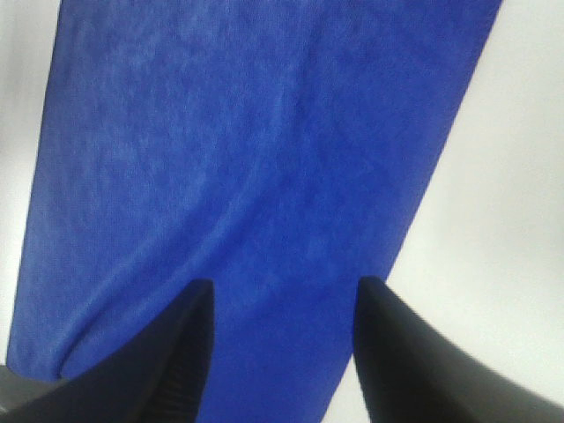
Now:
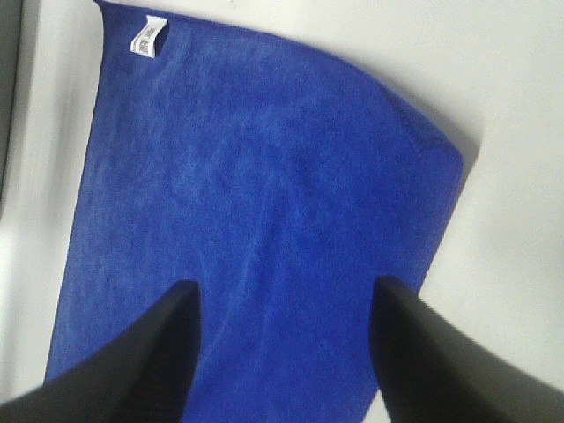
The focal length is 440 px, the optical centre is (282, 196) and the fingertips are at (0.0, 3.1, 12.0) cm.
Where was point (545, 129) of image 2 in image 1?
out of view
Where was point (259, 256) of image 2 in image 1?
[297, 82]
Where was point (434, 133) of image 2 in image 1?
out of view
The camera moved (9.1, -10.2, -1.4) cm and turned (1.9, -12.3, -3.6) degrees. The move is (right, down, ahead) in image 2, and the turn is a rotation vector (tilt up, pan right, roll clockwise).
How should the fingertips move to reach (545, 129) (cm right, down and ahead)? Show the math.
Same point in image 1: out of view, so can't triangulate
Depth ≈ 20.4 cm
Right of the camera = (x − centre x) × depth ÷ focal length = (545 − 282) × 20.4 ÷ 440 = 12.2 cm
Down from the camera = (y − centre y) × depth ÷ focal length = (129 − 196) × 20.4 ÷ 440 = -3.1 cm
Offset = (right, down, depth) − fingertips = (12.2, -3.1, 20.4) − (0.0, 3.1, 12.0) = (12.2, -6.2, 8.4) cm
If I closed now, would that point be between the fingertips? no
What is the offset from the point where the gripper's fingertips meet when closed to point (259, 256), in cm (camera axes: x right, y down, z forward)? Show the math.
Same point in image 1: (297, 82)
Lens distortion: small
With the camera's turn undone = (297, 82) rotated by (-1.9, 12.3, 3.6) degrees = (400, 98)
Shift in y = 98 − 256 = -158 px
Pixels from centre = 98 − 196 = -98 px
Depth = (focal length × move down − pixels from centre × move ahead) ÷ shift = (440 × (-10.2) − (-98) × (-1.4)) ÷ (-158) = (-4488 − 137.2) ÷ (-158) = -4625.2 ÷ (-158) = 29.3 cm
Right of the camera = (x − centre x) × depth ÷ focal length = (259 − 282) × 29.3 ÷ 440 = -1.5 cm
Down from the camera = (y − centre y) × depth ÷ focal length = (256 − 196) × 29.3 ÷ 440 = 4.0 cm
Offset = (right, down, depth) − fingertips = (-1.5, 4.0, 29.3) − (0.0, 3.1, 12.0) = (-1.5, 0.9, 17.3) cm
If I closed now, would that point be between the fingertips? no
